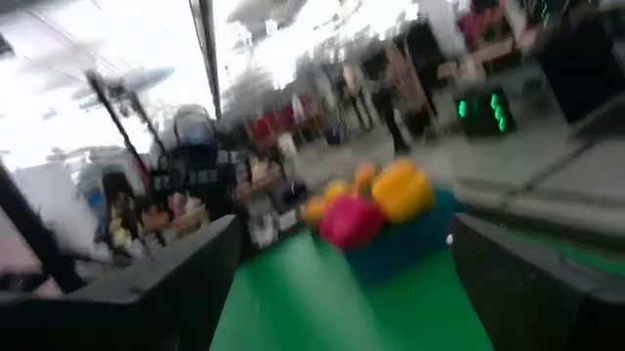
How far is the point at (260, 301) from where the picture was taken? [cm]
57.2 cm.
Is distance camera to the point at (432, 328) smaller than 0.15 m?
No.
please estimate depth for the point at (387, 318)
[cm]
37.1 cm.
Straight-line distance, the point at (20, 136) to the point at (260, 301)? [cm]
415.1 cm.
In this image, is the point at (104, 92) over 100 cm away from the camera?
Yes.
